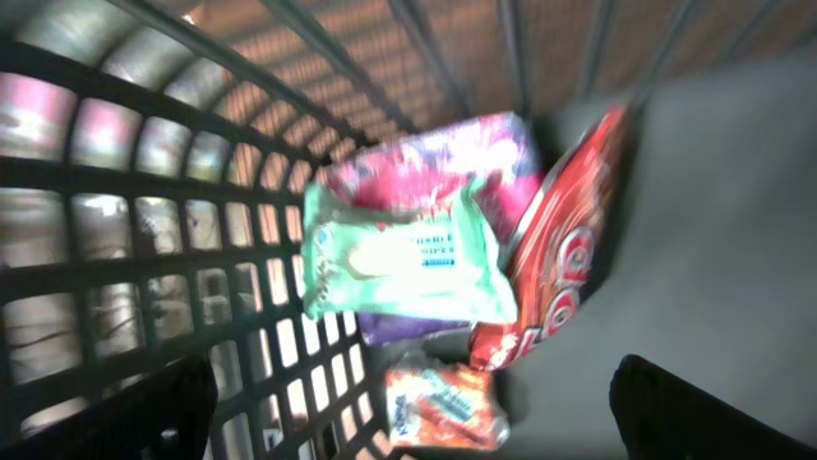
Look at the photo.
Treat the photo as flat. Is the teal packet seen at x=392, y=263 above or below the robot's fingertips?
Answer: above
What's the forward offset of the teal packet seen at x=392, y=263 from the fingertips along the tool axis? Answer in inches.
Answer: 4.6 in
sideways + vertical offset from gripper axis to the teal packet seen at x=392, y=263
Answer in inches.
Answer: 0.4 in to the left, 1.5 in down
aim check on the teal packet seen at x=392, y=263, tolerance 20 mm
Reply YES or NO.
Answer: NO
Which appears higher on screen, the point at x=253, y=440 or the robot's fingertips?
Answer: the robot's fingertips
